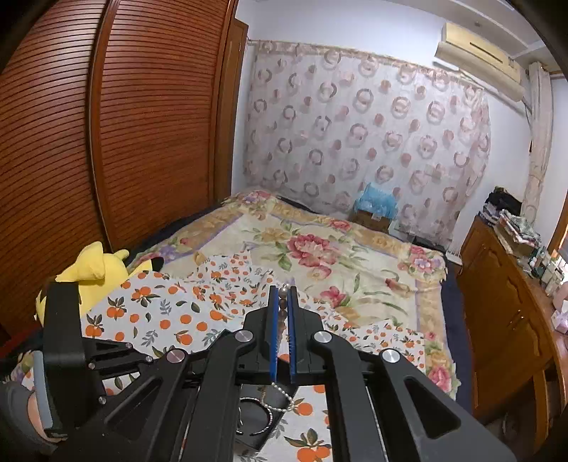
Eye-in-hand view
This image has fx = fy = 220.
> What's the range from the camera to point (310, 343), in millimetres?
Roughly 78 millimetres.
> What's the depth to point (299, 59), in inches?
The camera is 58.0 inches from point (299, 59).
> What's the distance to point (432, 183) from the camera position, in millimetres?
1516 millimetres, roughly.
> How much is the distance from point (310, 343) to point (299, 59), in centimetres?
Roughly 218.1 centimetres.
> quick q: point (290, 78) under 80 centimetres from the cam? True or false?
false
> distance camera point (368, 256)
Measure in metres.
I'd estimate 1.082 metres.
